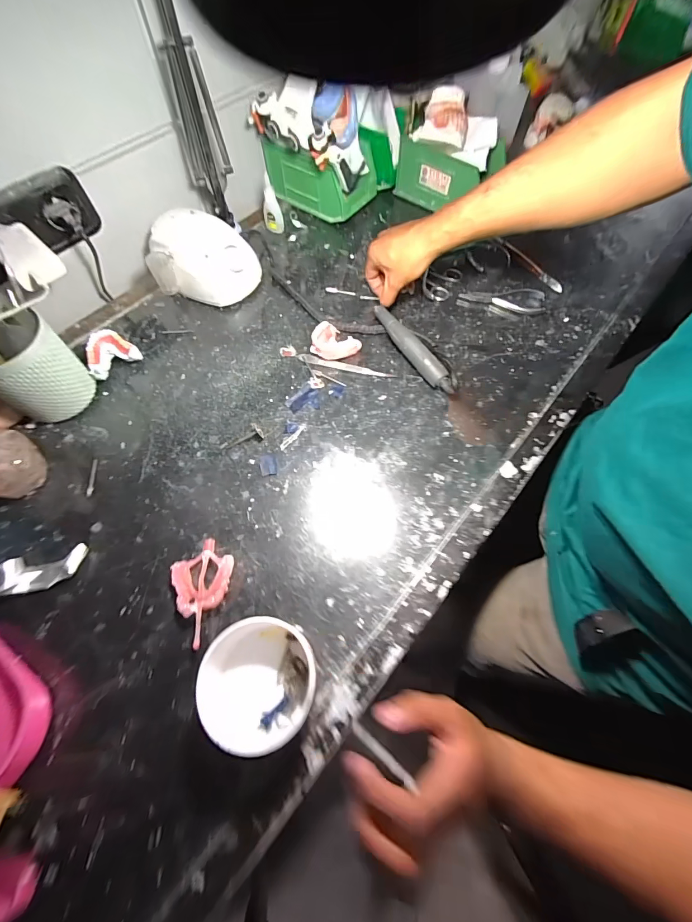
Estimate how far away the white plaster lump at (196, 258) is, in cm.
54.7
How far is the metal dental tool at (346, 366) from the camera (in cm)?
50.6
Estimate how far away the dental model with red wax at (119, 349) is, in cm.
49.9
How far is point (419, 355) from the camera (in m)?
0.488
